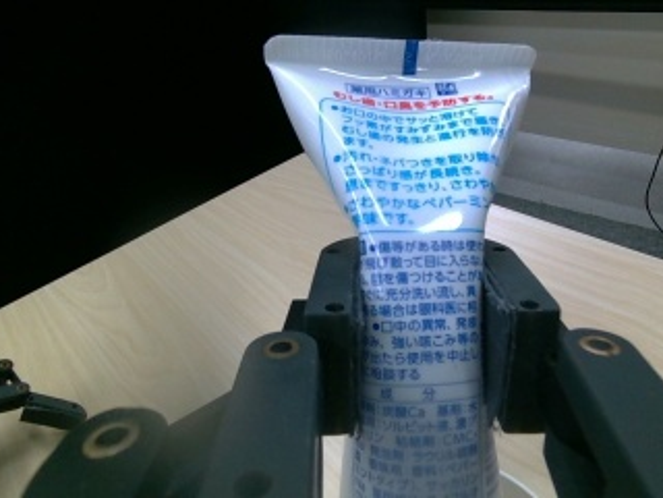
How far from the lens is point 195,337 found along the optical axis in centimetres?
41.1

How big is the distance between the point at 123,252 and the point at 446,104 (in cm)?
53.9

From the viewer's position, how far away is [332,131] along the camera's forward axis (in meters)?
0.095

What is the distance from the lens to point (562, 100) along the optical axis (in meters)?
1.310

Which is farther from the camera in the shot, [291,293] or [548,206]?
[548,206]

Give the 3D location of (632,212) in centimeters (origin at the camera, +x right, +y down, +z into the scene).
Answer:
(95.6, -11.5, 134.2)

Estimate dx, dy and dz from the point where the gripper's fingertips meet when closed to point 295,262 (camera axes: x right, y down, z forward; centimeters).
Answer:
(-5.5, 0.7, 35.9)

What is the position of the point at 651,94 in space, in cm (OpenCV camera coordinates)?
(85.8, -41.5, 112.6)

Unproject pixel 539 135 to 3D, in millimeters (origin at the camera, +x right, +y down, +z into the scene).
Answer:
(692, -376, 1436)

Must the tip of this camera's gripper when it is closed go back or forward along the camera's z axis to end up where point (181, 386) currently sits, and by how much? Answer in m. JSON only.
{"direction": "forward", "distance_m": 0.256}

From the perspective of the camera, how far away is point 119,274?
0.522 meters

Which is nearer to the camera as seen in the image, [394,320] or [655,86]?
[394,320]

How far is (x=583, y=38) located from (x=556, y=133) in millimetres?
302

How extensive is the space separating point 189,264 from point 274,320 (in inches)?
6.01

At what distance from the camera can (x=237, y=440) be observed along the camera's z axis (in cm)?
5.3

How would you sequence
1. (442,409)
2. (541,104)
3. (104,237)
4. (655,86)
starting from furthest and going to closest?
(541,104) → (655,86) → (104,237) → (442,409)

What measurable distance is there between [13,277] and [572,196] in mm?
1547

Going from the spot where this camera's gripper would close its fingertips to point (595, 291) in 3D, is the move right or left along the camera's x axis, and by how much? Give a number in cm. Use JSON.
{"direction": "right", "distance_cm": 19.6}

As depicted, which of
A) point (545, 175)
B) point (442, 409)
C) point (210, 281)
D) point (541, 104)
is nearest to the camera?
point (442, 409)

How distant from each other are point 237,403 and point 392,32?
142.8 cm

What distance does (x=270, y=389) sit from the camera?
6.2cm

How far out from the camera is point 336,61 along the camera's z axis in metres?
0.102

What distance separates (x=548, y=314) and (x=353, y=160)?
4.8cm

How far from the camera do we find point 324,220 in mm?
523

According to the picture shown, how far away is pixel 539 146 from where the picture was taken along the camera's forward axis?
1.470 metres

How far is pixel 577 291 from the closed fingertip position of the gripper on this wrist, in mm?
304

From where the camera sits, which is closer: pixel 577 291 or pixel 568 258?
pixel 577 291
